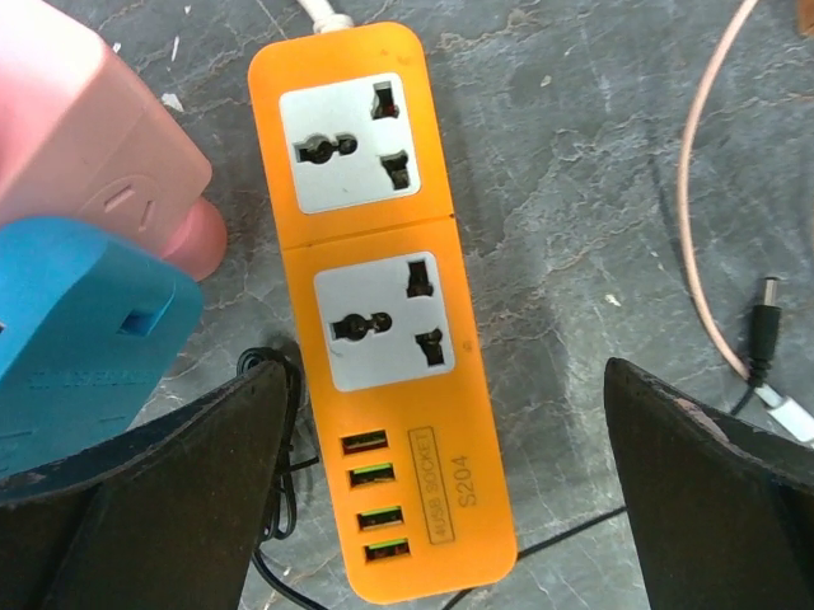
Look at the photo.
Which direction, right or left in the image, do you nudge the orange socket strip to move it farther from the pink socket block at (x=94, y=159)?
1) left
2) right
2)
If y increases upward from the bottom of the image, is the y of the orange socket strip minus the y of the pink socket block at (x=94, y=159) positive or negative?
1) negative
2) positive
1)
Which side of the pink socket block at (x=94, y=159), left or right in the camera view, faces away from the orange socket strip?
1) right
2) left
2)
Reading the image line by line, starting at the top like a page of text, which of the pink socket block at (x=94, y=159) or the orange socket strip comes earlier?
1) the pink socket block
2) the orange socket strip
1)
